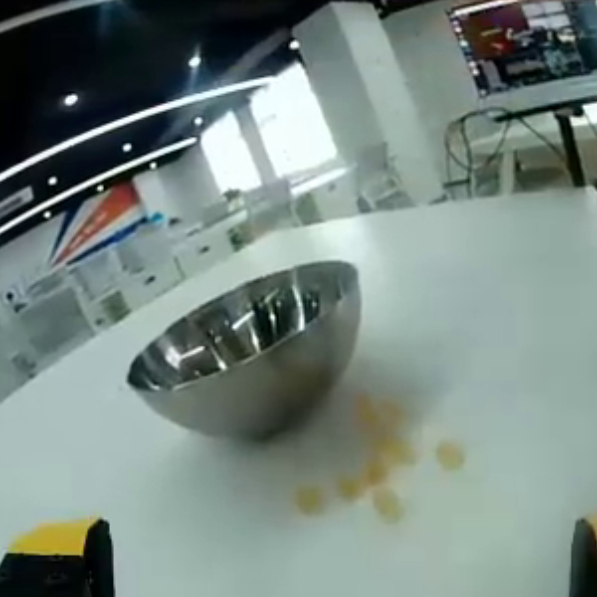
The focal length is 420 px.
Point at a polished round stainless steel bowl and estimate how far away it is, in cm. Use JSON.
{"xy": [239, 367], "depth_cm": 23.8}
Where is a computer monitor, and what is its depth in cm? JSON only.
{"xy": [518, 46], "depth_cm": 70.3}
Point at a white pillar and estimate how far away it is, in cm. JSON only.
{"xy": [347, 48], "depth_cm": 369.2}
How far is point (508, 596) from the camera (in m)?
0.143
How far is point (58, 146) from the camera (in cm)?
390.0
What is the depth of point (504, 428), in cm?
23.9
